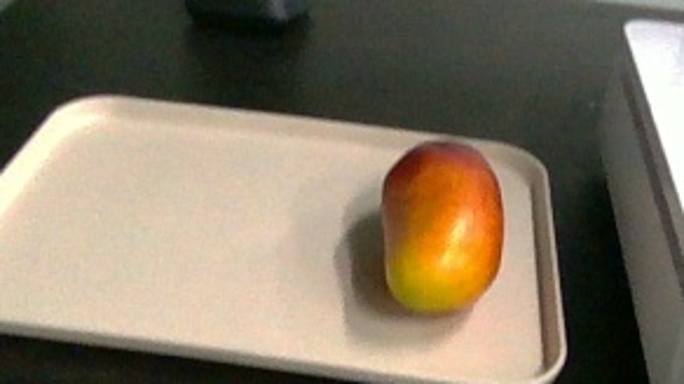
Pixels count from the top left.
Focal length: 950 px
Between the beige tray at (207, 232) and the mango at (441, 197), the distance is 5.2 in.
The estimated width of the mango at (441, 197) is 2.2 in.
The mango at (441, 197) is at a depth of 17.5 in.
